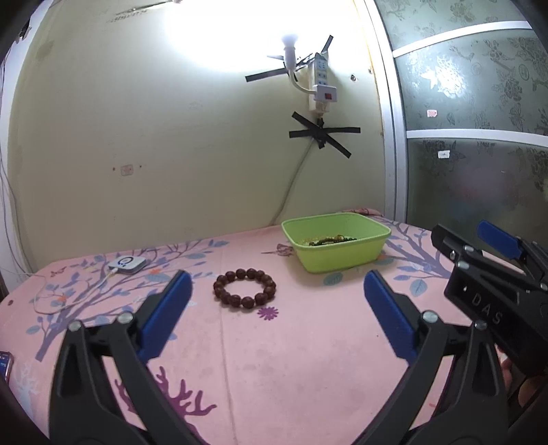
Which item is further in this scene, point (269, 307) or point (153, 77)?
point (153, 77)

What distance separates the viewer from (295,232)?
450 millimetres

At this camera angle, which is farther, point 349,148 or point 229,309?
point 349,148

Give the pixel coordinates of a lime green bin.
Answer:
(337, 241)

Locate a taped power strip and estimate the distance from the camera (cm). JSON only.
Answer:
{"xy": [320, 84], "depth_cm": 46.6}

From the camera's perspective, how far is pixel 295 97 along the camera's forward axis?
1.623 feet

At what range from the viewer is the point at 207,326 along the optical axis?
0.720 feet

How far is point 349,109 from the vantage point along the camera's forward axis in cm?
54.9

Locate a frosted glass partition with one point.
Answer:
[472, 136]

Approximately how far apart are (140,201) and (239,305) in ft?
1.23

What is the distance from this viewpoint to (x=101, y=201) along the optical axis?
1.319ft

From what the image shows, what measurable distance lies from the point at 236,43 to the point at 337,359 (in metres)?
0.67

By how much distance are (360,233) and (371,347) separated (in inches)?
11.14

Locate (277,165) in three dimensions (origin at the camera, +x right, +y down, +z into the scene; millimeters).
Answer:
(4, -132, 525)

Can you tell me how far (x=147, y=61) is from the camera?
0.35 metres

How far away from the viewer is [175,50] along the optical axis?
369 mm

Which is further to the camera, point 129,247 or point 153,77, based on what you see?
point 129,247

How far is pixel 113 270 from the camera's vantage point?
0.34 m

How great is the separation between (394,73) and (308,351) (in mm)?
740

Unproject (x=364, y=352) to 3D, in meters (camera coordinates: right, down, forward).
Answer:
(0.086, 0.131, 0.162)
